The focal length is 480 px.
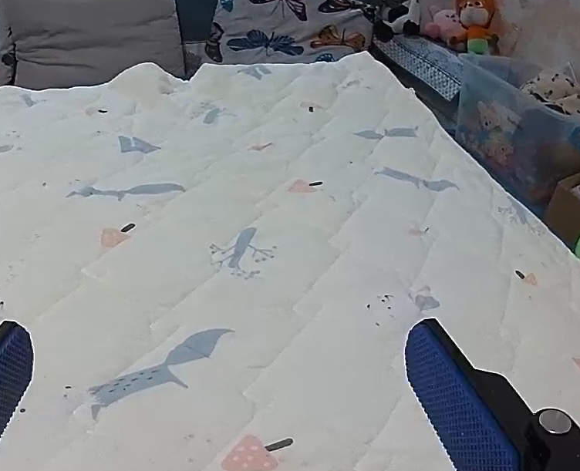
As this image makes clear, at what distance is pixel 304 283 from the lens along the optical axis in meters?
0.341

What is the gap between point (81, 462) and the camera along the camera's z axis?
20.8cm

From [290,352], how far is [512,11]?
1511mm

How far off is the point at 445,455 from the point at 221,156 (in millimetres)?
355

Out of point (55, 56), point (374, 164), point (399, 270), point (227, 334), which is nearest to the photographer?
point (227, 334)

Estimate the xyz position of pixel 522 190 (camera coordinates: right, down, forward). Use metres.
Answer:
(0.597, -0.102, 1.105)

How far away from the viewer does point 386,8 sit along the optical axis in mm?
1708

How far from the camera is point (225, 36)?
155.9 cm

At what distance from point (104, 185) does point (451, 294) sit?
0.314 meters

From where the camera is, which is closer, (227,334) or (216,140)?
(227,334)

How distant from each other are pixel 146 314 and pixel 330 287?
0.426ft

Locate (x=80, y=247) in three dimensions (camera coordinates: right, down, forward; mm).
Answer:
(-160, 11, 341)

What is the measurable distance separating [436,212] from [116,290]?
0.292 m

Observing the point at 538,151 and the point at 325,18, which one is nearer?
the point at 538,151

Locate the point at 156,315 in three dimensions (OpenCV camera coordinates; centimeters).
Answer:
(-8.6, 5.3, 29.8)

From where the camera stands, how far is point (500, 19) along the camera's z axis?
4.551ft

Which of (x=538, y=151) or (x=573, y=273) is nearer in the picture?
(x=573, y=273)

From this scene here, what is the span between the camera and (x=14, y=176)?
0.406 meters

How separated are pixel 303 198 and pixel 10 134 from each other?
347 mm

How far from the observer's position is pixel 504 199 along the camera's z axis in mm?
469

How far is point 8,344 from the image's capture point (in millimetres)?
89

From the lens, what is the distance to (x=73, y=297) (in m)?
0.300

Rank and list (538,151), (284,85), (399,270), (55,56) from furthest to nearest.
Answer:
(55,56) > (538,151) > (284,85) > (399,270)
